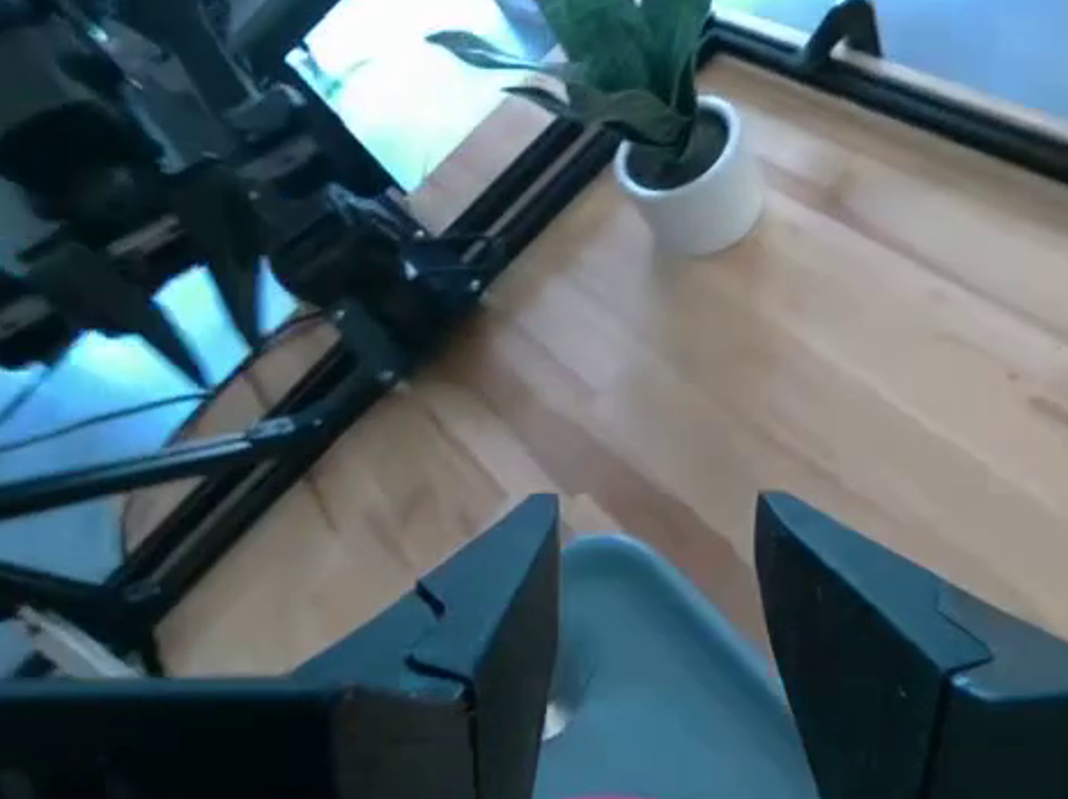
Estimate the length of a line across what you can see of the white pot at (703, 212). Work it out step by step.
Actual size ≈ 9.0 cm
Opposite edges: (640, 214), (750, 151)
Apparent size = √((750 - 640)² + (214 - 151)²) = 127 px
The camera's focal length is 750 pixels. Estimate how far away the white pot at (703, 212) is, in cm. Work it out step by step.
Distance = focal length × actual size / apparent size = 750 × 9.0 / 127 = 53.1 cm
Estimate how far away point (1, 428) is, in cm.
254.1
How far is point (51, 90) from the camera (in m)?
0.275
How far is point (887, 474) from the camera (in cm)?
44.9
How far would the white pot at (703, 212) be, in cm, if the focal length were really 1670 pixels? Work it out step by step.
Distance = focal length × actual size / apparent size = 1670 × 9.0 / 127 = 118.3 cm
